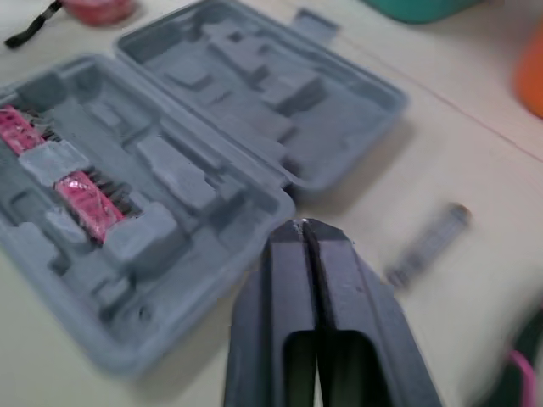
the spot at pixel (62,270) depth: 16.5 centimeters
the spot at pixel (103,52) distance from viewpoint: 27.1 centimeters
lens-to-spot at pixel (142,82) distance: 23.3 centimeters
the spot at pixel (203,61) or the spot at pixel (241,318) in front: the spot at pixel (241,318)
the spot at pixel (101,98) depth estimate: 23.2 centimeters
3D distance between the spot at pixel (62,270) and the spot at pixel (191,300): 7.0 centimeters
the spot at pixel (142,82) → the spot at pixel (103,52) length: 7.2 centimeters
